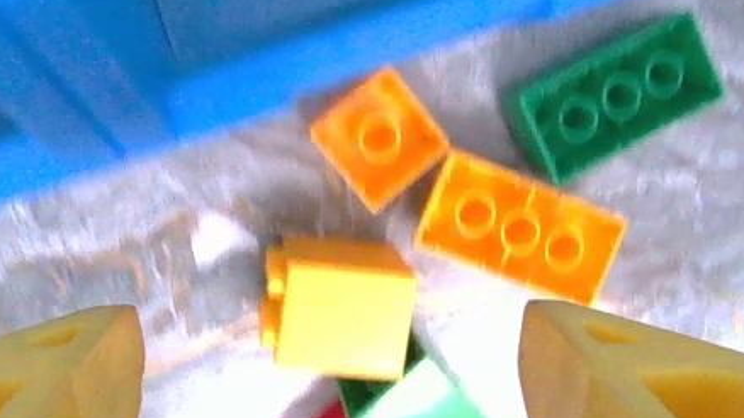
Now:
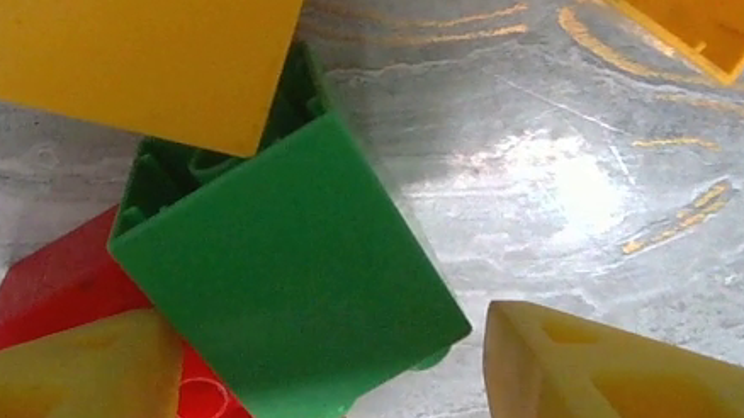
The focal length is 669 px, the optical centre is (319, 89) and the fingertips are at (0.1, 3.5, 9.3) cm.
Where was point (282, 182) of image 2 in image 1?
[414, 390]
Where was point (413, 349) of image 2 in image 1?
out of view
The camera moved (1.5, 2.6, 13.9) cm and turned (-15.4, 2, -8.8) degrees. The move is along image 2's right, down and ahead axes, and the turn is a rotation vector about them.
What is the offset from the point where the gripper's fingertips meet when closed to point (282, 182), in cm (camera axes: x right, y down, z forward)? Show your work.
In image 1: (414, 390)
Lens distortion: small
Without the rotation = (414, 390) rotated by (15.4, -2, 8.8) degrees = (354, 201)
Parallax in x = 354 - 282 = 72 px
Pixels from centre = 354 - 319 = 35 px
Depth = (focal length * move right - pixels from centre * move ahead) / parallax = (669 * 1.5 - 35 * 13.9) / 72 = (1003.5 - 486.5) / 72 = 517 / 72 = 7.2 cm
Right of the camera = (x - centre x) * depth / focal length = (282 - 319) * 7.2 / 669 = -0.4 cm
Down from the camera = (y - centre y) * depth / focal length = (182 - 89) * 7.2 / 669 = 1.0 cm
From the fingertips = (right, down, depth) - fingertips = (-0.4, 1.0, 7.2) - (0.1, 3.5, 9.3) = (-0.5, -2.5, -2.1) cm
If I closed now, would that point be between the fingertips? no
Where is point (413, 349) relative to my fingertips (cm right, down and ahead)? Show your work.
In image 1: out of view, so can't triangulate
Estimated depth: about 8.8 cm
Right of the camera = (x - centre x) * depth / focal length = (413 - 319) * 8.8 / 669 = 1.2 cm
Down from the camera = (y - centre y) * depth / focal length = (349 - 89) * 8.8 / 669 = 3.4 cm
From the fingertips = (right, down, depth) - fingertips = (1.2, 3.4, 8.8) - (0.1, 3.5, 9.3) = (1.1, -0.1, -0.5) cm
If I closed now, would that point be between the fingertips? yes
